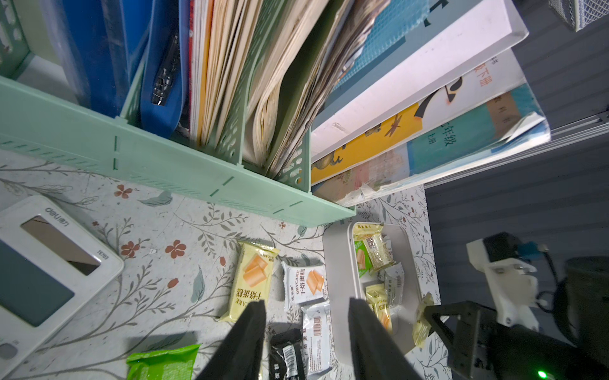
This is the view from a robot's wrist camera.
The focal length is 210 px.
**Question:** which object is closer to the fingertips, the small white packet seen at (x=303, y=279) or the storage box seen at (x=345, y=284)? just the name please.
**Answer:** The small white packet

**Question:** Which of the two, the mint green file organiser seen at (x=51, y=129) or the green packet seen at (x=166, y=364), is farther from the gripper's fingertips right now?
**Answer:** The mint green file organiser

